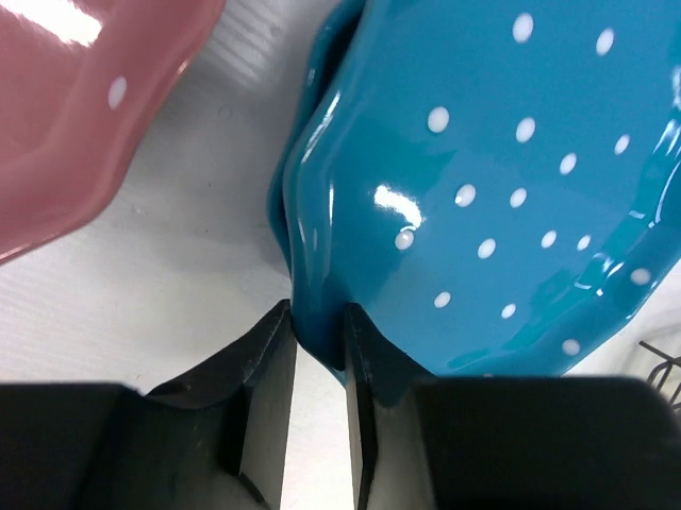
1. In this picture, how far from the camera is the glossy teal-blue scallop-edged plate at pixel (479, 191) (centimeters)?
15.7 cm
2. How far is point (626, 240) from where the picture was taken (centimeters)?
20.0 cm
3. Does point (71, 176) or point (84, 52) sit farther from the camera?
Point (84, 52)
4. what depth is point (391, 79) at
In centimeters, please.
12.6 cm
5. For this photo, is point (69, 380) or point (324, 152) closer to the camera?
Point (324, 152)
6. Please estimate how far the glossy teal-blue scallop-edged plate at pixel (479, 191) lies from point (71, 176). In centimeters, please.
13.0 cm
